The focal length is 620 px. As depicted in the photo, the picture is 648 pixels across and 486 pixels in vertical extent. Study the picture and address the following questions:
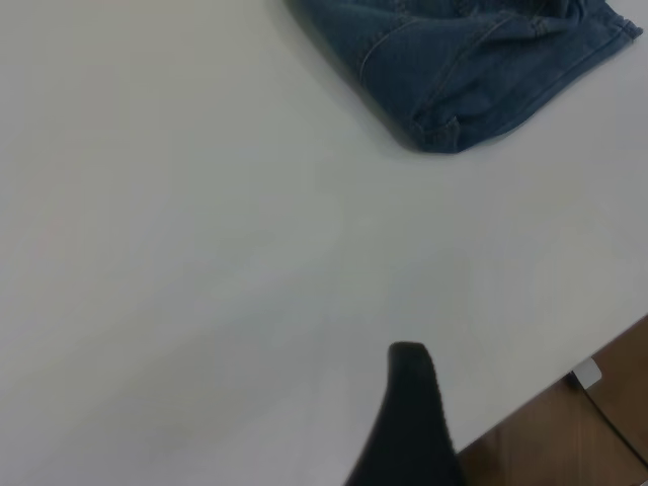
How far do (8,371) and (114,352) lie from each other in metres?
0.074

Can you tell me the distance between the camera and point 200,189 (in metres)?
0.521

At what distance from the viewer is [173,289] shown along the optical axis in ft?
1.581

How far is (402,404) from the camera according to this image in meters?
0.101

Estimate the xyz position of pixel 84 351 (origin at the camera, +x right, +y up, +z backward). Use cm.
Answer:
(-17.9, -7.4, -45.4)

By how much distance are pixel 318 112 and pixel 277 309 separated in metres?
0.192

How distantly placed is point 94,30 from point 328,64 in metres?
0.219

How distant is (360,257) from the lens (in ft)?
1.668

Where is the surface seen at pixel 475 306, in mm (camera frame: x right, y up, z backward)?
(116, -45, -497)

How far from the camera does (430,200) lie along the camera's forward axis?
0.537 m

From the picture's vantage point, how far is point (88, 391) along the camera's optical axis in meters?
0.442

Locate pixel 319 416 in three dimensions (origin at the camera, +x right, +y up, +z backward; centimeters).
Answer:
(-0.8, -12.0, -44.9)

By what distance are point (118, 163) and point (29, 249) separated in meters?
0.099

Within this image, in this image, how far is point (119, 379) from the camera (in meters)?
0.447

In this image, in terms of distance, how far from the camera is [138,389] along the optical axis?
44.5 cm

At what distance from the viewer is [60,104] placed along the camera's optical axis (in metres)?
0.547

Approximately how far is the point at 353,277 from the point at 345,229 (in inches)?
1.75

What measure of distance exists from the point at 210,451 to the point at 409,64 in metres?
0.350
